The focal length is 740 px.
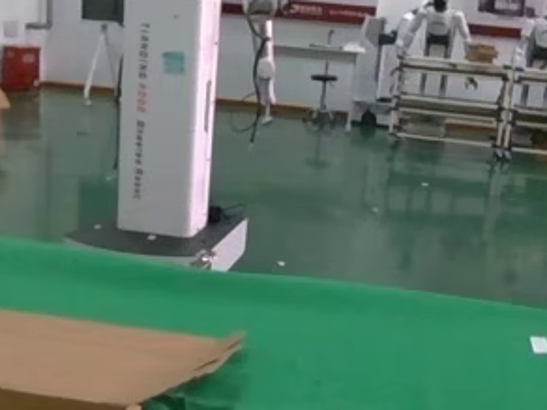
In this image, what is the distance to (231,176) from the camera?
4748 mm

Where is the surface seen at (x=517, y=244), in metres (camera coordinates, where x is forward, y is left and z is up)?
(3.799, -1.284, -0.207)

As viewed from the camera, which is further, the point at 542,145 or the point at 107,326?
the point at 542,145

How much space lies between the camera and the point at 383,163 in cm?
537.9

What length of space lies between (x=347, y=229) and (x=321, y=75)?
296.8 cm

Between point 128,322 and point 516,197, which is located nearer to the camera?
point 128,322

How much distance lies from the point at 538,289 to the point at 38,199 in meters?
2.620

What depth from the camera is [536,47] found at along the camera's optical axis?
5864mm

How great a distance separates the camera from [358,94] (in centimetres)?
652.8

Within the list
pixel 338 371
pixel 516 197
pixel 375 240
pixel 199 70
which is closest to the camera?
pixel 338 371

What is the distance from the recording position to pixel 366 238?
12.307 feet

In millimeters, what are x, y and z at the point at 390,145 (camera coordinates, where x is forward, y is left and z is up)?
(6025, -963, 490)

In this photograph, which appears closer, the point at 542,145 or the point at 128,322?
the point at 128,322

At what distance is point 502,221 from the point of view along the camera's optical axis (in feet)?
13.699

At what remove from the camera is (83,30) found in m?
7.029

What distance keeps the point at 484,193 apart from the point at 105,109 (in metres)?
3.547

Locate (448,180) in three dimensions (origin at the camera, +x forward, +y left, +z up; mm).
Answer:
(5013, -1204, 166)

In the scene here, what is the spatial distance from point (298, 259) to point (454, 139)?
326.7 cm

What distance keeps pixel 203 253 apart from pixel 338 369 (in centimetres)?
199.9

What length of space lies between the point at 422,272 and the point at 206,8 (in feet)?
5.068

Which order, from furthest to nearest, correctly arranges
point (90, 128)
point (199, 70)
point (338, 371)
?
point (90, 128) > point (199, 70) > point (338, 371)

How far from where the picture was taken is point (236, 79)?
6.414m

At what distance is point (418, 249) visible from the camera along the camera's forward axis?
3.627 meters
